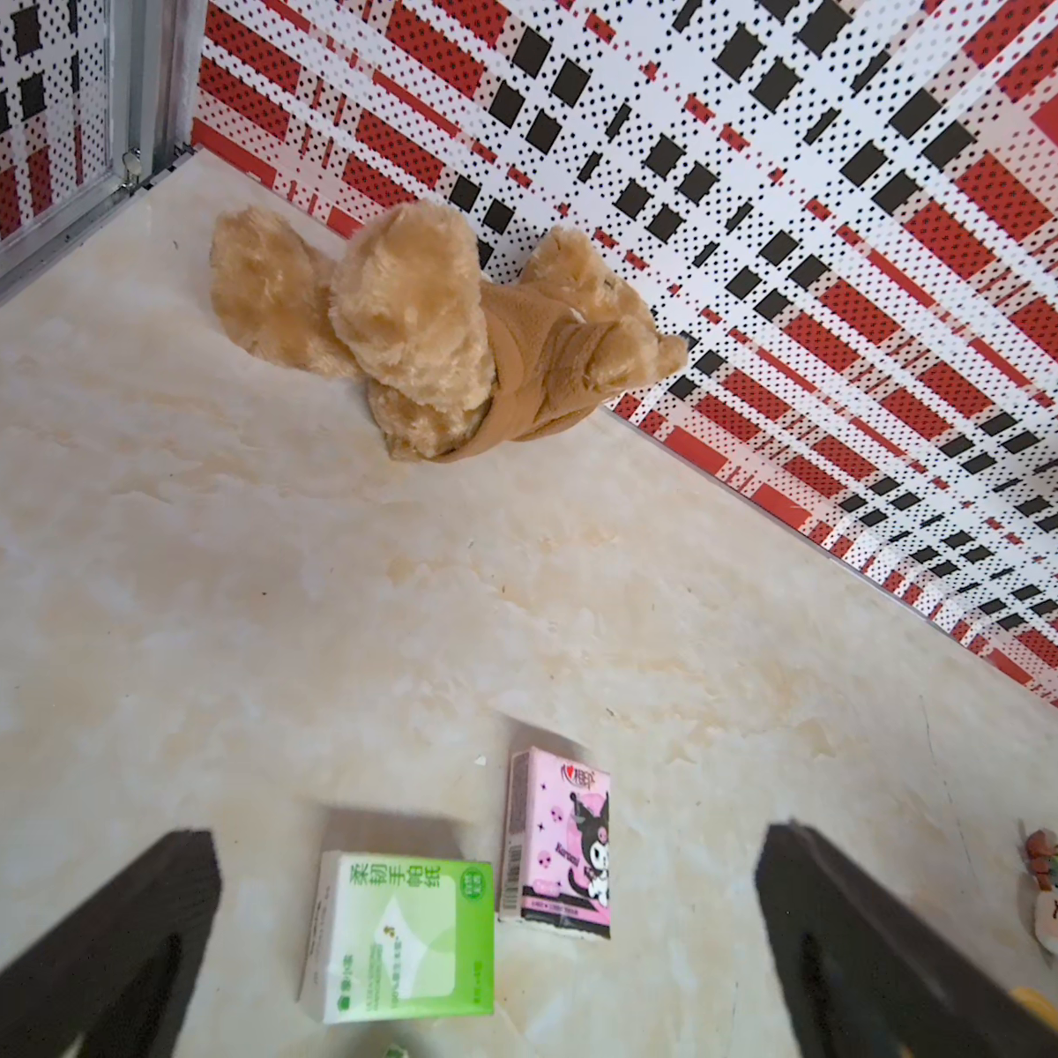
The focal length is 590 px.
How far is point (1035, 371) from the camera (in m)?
0.472
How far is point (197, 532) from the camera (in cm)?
30.7
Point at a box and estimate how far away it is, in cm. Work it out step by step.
Pixel: (403, 912)
Opposite edges: (310, 937), (492, 939)
Size in pixels = √((492 - 310)² + (939 - 937)²) = 182 px
Physical size ≈ 7.7 cm
Depth = focal length · physical size / size in pixels = 590 · 7.7 / 182 = 25.0 cm
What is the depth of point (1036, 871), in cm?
51.3
